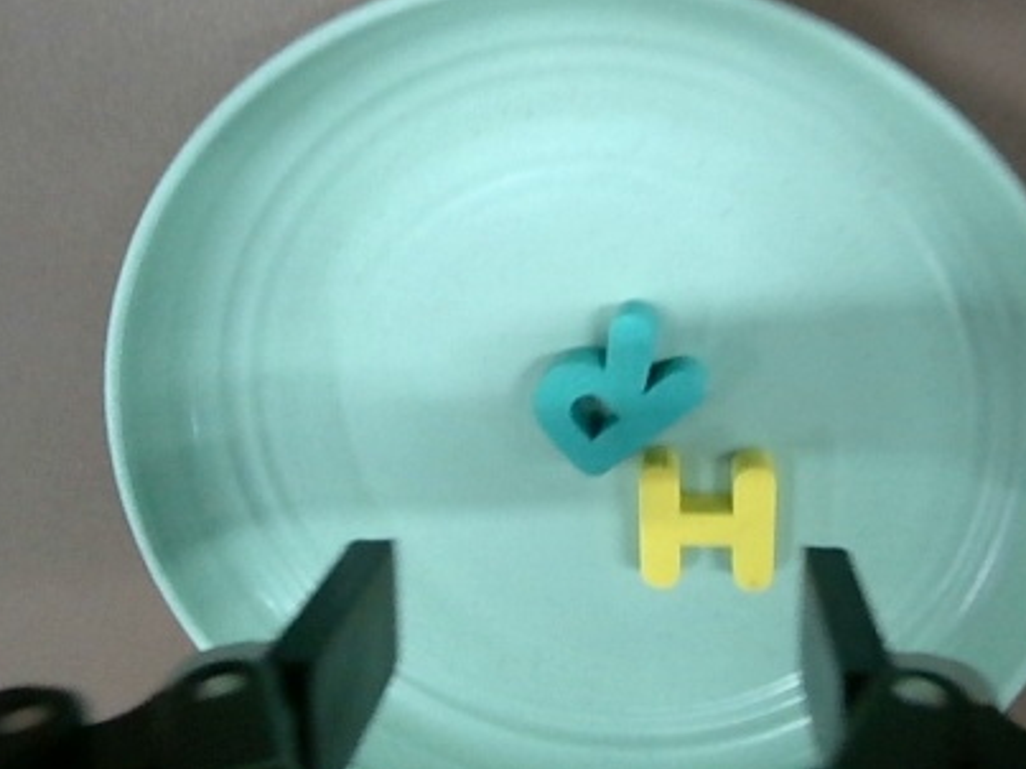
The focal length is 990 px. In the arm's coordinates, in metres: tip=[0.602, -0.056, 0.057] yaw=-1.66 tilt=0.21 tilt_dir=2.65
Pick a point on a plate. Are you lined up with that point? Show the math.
Plate: pixel (434, 194)
Going straight down, the gripper lands at: (630, 471)
Gap right in the picture ≈ -0.038 m
Gap up in the picture ≈ 0.060 m
Picture right, in the arm's axes = (cos(yaw), sin(yaw)) = (cos(-1.66), sin(-1.66)) = (-0.089, -0.996)
Picture up, in the arm's axes = (-sin(yaw), cos(yaw)) = (0.996, -0.089)
Move = gap right · picture right + gap up · picture up = -0.038 · (-0.089, -0.996) + 0.060 · (0.996, -0.089) = (0.063, 0.033) m
New position = tip + move = (0.602, -0.056) + (0.063, 0.033) = (0.665, -0.023) m
Length of the move = √(0.063² + 0.033²) = 0.071 m
Lined up (within 0.02 m)? 0.071 ≥ 0.02, so no
